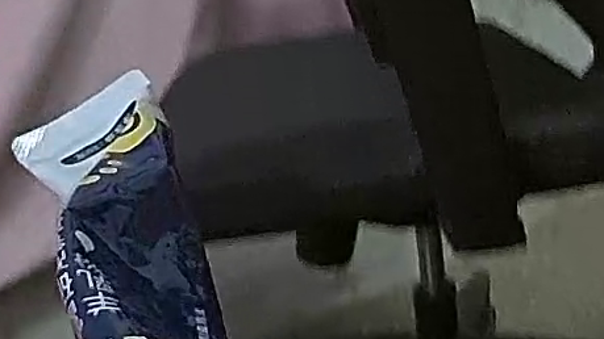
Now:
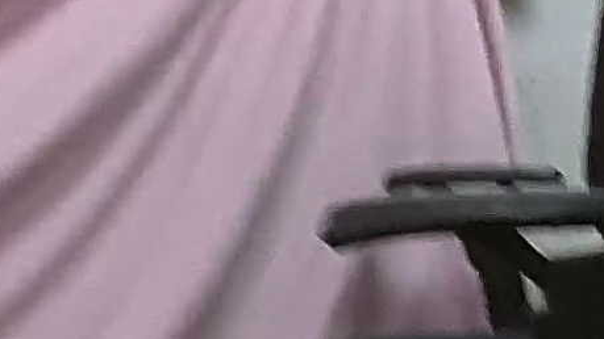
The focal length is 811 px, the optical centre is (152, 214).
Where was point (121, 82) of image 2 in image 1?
out of view
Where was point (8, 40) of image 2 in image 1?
out of view
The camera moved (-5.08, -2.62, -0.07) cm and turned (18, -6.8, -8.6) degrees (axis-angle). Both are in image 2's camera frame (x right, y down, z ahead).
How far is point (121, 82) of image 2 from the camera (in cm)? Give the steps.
Same point in image 1: out of view, so can't triangulate
Estimated depth ≈ 104.4 cm
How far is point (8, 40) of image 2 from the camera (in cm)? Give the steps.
Same point in image 1: out of view, so can't triangulate
Estimated depth ≈ 105.3 cm
